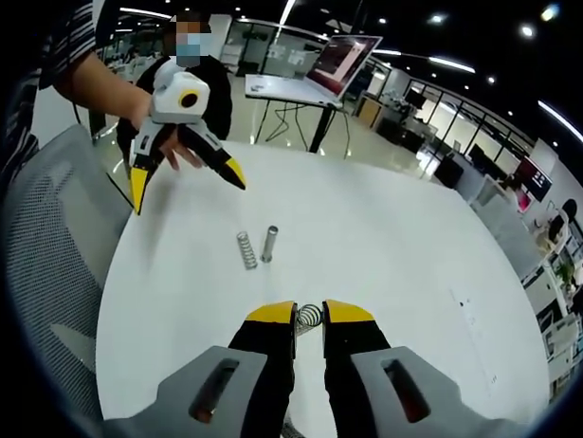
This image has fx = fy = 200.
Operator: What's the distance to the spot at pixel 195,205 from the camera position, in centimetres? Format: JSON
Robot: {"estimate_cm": 30.1}
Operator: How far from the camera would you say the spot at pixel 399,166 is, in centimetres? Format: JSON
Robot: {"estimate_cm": 312.8}
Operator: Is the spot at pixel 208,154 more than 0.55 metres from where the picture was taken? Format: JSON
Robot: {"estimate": false}
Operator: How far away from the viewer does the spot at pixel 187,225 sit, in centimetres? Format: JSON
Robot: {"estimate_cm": 26.9}
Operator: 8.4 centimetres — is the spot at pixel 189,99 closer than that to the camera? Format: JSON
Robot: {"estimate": false}
